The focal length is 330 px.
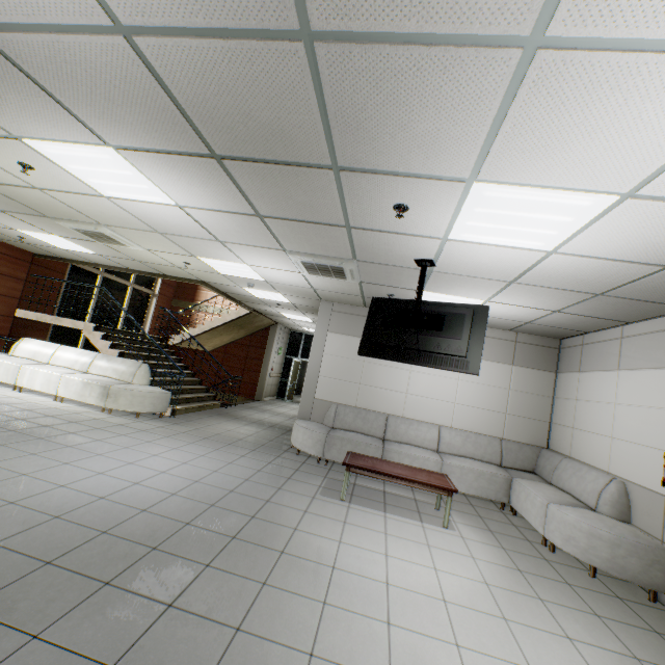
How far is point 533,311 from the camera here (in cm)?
520

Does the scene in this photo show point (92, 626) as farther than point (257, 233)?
No

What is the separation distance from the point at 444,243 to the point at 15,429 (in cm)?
653

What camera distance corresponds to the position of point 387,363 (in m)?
7.21

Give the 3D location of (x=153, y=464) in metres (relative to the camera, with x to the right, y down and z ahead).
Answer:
(-2.51, 1.85, 4.65)

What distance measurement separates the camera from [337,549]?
11.2 feet

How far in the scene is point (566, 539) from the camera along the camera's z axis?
4.14 metres

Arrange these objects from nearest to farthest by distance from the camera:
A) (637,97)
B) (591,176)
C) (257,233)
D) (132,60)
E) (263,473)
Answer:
(637,97) < (132,60) < (591,176) < (257,233) < (263,473)

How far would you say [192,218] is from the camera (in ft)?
13.7

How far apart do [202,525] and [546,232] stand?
13.9ft

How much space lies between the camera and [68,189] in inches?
159

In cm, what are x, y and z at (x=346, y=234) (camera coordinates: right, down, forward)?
(16, -110, 372)

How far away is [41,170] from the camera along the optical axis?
12.0ft

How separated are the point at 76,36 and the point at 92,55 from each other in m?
0.11

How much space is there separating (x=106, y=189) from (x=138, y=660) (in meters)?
4.25

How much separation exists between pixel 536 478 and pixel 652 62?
6.26m

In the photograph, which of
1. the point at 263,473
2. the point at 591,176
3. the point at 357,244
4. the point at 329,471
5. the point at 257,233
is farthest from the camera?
the point at 329,471

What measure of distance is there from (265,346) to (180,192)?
35.0 ft

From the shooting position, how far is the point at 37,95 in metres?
2.39

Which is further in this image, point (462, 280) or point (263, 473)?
point (263, 473)

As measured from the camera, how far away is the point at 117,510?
10.9 ft

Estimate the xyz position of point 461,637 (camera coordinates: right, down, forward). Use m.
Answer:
(0.98, 2.30, 2.51)

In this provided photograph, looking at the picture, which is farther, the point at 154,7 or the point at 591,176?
the point at 591,176
